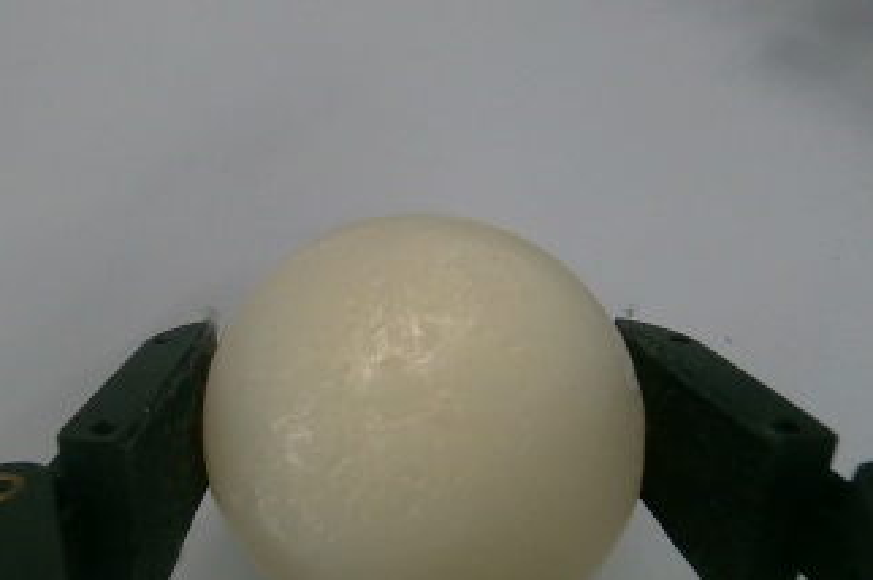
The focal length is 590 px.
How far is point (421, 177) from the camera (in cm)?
17.4
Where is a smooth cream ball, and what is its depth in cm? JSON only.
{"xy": [427, 407], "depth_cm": 7.3}
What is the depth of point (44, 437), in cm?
14.2
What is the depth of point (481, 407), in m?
0.073
